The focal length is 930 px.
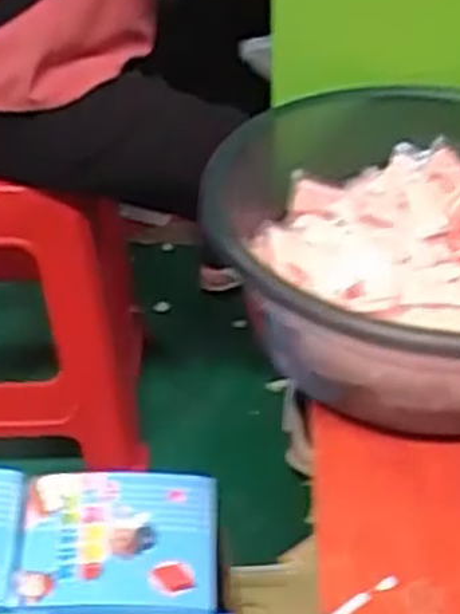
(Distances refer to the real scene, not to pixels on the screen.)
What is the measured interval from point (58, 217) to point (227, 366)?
508 millimetres

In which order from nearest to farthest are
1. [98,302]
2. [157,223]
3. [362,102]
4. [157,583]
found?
1. [362,102]
2. [157,583]
3. [98,302]
4. [157,223]

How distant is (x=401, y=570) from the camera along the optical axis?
0.45 metres

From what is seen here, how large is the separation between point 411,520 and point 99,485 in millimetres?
415

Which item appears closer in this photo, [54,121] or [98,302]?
[54,121]

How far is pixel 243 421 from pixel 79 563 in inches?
27.59

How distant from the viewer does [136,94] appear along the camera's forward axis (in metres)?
1.10

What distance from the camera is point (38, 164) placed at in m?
1.08

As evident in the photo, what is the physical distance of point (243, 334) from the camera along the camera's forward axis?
162.1 centimetres

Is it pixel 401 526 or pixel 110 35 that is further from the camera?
pixel 110 35

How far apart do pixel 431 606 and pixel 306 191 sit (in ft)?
0.95

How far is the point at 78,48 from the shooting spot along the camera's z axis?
3.369 feet

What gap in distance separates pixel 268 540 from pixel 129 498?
50.4 centimetres

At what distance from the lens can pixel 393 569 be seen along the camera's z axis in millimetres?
445

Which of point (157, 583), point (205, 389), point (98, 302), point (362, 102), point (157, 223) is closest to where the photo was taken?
point (362, 102)

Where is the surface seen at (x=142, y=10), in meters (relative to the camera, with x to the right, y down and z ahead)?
(-0.097, -0.331, 1.101)

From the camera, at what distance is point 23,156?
107.6 cm

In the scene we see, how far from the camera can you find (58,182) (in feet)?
3.59

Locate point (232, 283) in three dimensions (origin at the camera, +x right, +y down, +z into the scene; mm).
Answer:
(5, -40, 1669)

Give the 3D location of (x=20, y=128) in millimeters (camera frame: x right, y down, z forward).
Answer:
(-227, -192, 1052)

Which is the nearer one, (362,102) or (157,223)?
(362,102)

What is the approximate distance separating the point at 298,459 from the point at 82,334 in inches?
14.50

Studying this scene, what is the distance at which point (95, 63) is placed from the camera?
1054 millimetres
